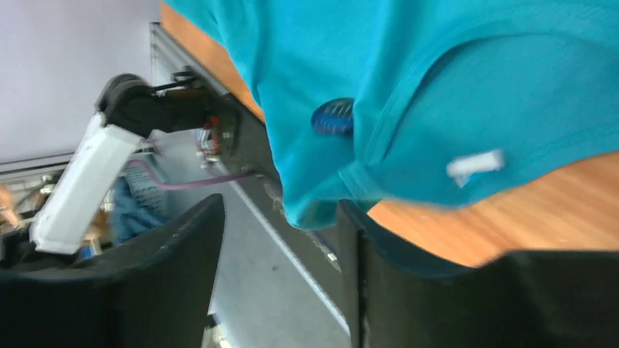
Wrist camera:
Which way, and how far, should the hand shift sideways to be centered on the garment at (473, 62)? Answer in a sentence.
The lateral offset of the garment at (473, 62) from the gripper fingertips is 0.114 m to the right.
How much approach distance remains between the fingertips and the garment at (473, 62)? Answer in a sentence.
Counting only the direction the gripper points, the garment at (473, 62) is ahead of the jaw tips by 0.089 m.
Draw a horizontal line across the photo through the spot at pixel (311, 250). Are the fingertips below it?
No.
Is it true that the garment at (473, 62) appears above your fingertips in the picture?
Yes.
